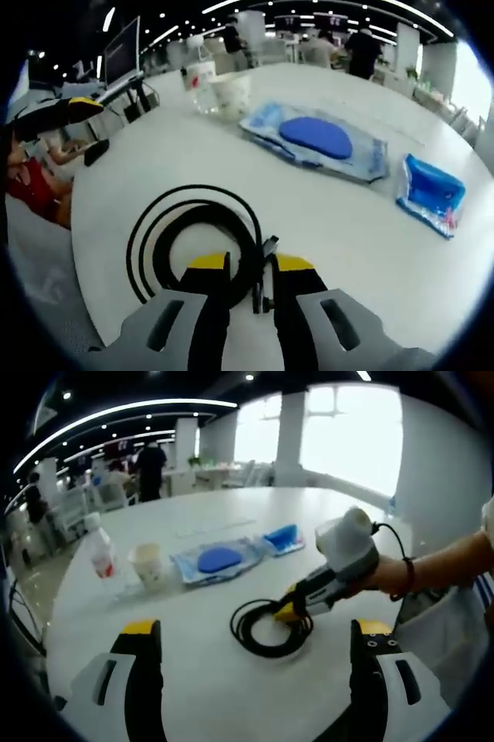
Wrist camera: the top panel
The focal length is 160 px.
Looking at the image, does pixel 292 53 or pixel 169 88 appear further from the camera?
pixel 292 53

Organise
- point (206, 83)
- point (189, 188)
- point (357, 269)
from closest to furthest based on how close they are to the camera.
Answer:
point (357, 269)
point (189, 188)
point (206, 83)

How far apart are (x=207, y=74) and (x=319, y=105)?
0.238m

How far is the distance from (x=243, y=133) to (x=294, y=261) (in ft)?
0.659

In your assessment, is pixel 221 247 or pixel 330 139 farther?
pixel 330 139

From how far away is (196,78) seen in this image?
0.259 m

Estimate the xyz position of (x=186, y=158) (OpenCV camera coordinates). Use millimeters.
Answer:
(-91, -35, 219)

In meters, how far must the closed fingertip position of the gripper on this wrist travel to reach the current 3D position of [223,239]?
0.036

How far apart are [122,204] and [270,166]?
204 millimetres

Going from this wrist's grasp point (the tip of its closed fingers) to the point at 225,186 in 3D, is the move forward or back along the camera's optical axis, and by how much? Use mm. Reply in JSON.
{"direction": "forward", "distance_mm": 48}

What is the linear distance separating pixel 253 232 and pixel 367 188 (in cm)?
13.6

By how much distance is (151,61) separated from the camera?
114.93 inches

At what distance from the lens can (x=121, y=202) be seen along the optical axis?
6.88 inches

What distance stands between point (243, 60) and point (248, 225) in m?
3.617

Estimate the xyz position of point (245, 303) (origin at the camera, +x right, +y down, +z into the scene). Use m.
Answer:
(-0.003, 0.088, 0.096)

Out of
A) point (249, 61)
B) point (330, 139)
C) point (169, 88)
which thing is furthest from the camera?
point (249, 61)

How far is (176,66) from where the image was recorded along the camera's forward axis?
3373 mm

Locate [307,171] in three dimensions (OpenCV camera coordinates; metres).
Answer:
(0.064, -0.012, 0.177)

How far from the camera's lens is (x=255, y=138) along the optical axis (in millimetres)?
225

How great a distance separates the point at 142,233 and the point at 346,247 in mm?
199

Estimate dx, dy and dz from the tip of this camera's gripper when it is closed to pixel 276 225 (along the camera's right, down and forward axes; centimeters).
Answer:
(1.1, -1.8, 1.1)

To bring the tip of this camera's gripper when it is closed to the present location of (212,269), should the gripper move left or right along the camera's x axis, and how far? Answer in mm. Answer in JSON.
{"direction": "left", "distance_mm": 32}

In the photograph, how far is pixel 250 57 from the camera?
2.407 m

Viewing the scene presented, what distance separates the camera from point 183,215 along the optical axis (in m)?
0.147

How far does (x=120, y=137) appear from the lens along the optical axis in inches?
13.10

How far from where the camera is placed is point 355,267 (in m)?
0.100

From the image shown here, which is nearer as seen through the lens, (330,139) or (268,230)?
(268,230)
